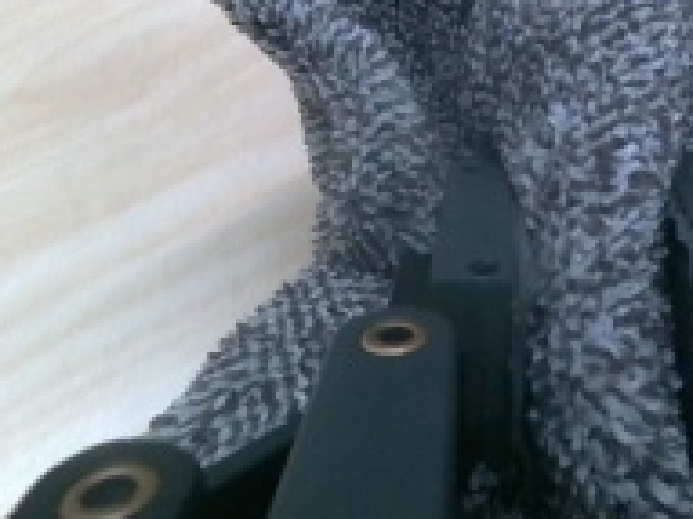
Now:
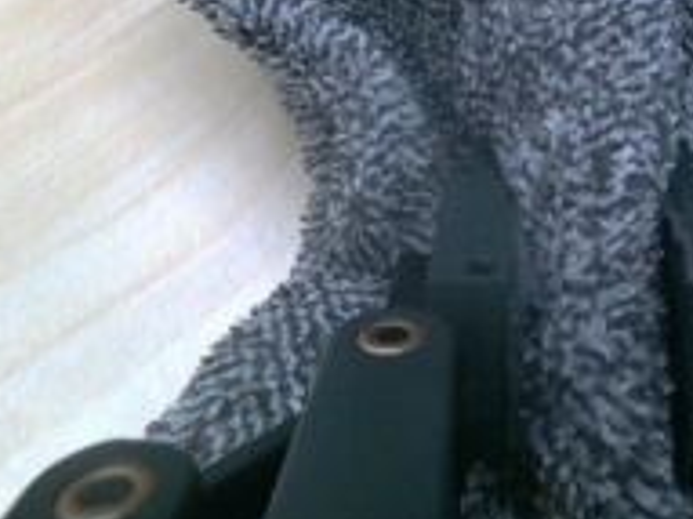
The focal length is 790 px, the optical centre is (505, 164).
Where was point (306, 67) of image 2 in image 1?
moved
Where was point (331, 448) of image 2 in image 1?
on the gripper
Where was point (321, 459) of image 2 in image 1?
on the gripper
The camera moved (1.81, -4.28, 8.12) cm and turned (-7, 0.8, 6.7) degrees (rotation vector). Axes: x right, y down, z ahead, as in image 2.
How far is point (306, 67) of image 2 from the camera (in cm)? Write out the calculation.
In image 1: it moved, so can't triangulate
Depth ~ 9.3 cm
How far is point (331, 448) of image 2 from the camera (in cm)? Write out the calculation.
In image 1: it moves with the camera, so can't triangulate
Depth ~ 5.7 cm
